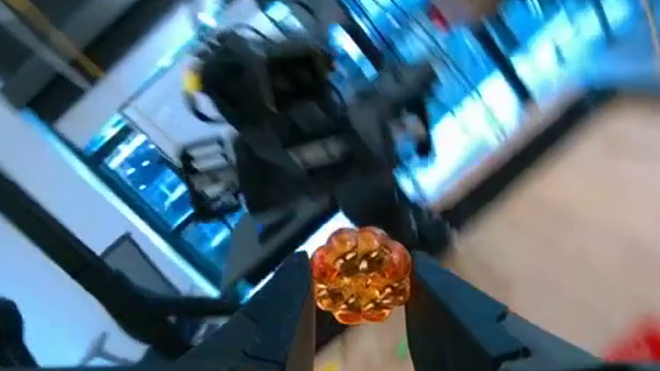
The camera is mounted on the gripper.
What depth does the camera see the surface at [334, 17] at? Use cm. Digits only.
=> 110.4
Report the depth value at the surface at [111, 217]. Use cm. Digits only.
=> 323.5
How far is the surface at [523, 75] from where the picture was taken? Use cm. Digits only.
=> 279.5
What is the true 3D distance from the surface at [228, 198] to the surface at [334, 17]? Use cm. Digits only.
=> 89.2
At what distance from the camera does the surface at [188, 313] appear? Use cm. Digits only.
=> 64.6
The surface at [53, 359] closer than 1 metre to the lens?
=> No
